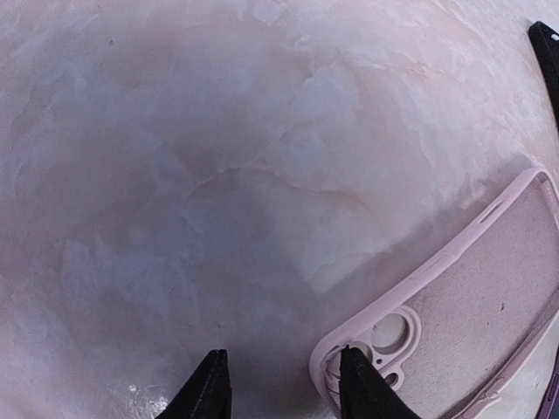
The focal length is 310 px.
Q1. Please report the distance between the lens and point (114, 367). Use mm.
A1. 91 millimeters

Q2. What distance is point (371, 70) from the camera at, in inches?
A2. 4.8 inches

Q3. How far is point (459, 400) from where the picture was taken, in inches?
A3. 4.2 inches

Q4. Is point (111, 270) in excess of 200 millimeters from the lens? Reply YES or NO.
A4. NO

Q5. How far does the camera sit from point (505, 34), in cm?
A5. 14.3 centimeters

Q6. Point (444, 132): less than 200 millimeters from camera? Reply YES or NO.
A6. YES

